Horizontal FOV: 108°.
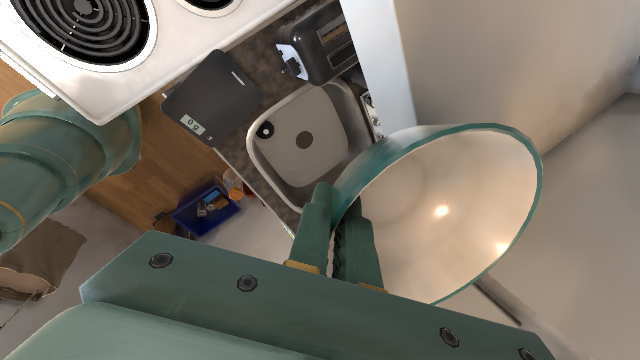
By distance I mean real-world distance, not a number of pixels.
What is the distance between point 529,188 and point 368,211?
10.2 centimetres

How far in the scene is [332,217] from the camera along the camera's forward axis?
11.3cm

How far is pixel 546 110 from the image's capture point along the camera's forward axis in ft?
0.847

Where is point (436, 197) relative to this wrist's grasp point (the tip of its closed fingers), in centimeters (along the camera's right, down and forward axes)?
(8.6, 0.2, 4.1)

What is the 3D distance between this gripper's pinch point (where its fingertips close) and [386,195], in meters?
0.057

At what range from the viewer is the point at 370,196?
7.25 inches

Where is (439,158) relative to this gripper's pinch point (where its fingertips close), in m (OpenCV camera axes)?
(0.076, -0.028, 0.018)

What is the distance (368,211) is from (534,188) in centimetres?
10.4

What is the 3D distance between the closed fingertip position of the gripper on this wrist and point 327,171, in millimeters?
969

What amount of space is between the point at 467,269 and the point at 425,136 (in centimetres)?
13.4

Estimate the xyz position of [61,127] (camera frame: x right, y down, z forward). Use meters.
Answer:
(-0.856, -0.174, 0.781)

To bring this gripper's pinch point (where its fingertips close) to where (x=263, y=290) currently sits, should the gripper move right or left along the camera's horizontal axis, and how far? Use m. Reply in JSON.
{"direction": "left", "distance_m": 0.023}

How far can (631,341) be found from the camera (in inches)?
6.97

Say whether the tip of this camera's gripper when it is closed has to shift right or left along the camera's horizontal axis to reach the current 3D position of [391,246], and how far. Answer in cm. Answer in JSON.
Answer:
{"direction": "right", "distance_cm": 5.1}

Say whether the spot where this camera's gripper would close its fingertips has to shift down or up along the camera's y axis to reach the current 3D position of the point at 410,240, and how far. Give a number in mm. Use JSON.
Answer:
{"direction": "down", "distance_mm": 39}

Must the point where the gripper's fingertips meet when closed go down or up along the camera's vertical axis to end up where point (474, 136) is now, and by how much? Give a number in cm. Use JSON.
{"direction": "up", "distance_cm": 3.7}

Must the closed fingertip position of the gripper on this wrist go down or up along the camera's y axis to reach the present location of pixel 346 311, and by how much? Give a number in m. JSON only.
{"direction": "down", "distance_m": 0.019}

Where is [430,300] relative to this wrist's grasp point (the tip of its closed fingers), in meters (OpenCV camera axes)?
(0.074, 0.079, 0.026)

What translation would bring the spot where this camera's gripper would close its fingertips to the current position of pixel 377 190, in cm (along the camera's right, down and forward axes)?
(3.5, -0.4, 3.1)

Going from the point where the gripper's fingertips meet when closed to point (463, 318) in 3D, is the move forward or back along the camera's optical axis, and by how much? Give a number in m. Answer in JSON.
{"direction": "back", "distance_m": 0.088}
